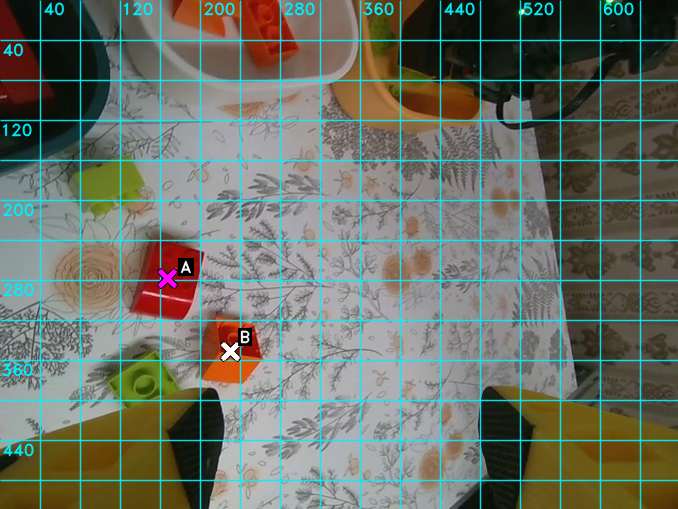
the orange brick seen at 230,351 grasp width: 4.0 cm
